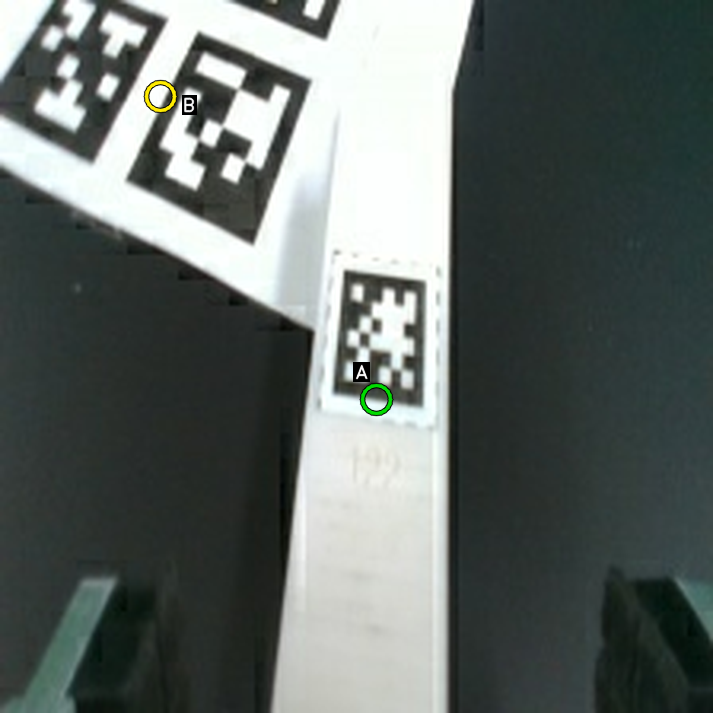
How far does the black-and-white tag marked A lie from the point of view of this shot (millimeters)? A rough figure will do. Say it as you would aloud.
One hundred eight millimetres.

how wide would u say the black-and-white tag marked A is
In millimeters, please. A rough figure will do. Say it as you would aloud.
Twenty-five millimetres.

